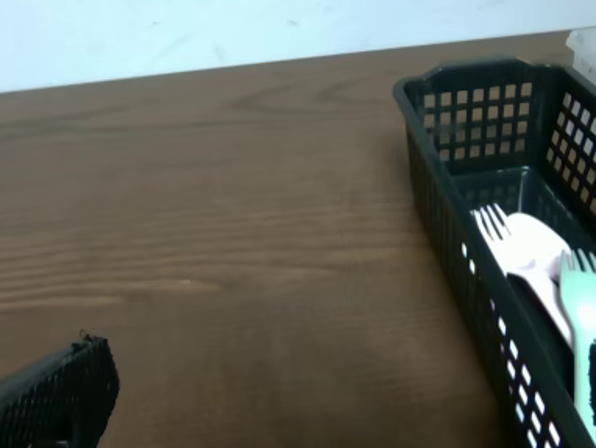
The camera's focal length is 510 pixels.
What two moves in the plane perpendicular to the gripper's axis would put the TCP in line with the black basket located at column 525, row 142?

The alignment correction needed for the black basket located at column 525, row 142 in the gripper's own frame is 5.5in right and 2.7in down.

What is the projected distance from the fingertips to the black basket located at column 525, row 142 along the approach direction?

The gripper's remaining advance to be level with the black basket located at column 525, row 142 is 11.6in.

